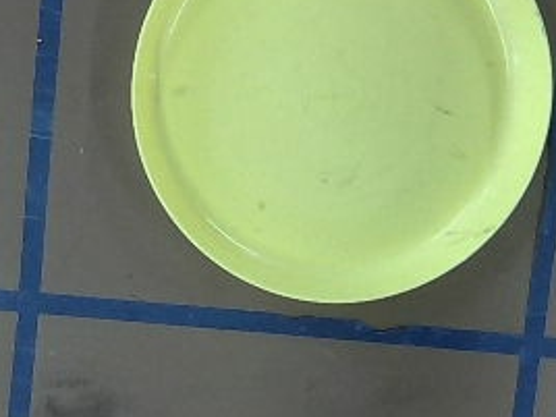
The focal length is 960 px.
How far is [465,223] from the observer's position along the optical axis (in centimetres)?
45.3

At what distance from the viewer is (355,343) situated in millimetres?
460

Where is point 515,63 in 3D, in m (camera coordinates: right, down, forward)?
(0.105, -0.065, 0.449)

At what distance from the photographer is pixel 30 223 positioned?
0.430 m

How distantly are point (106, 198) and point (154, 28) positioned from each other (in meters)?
0.080

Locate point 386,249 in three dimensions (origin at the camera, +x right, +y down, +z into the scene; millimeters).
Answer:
(49, 19, 452)

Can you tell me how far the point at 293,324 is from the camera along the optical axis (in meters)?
0.455

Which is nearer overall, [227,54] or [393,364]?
[227,54]

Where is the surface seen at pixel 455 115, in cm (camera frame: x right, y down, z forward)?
(7.9, -4.2, 45.3)

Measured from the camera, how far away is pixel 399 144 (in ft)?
1.478

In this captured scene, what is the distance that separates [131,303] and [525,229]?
0.187m

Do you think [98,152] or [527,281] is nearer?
[98,152]

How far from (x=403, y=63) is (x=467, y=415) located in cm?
17.0

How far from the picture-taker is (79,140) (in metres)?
0.430

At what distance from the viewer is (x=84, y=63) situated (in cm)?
42.7

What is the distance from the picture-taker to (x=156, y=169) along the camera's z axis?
1.394ft

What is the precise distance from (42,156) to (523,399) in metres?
0.255

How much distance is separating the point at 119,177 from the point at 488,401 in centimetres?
20.5

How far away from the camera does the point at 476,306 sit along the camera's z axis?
46.8cm

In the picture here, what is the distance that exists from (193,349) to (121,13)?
0.159m
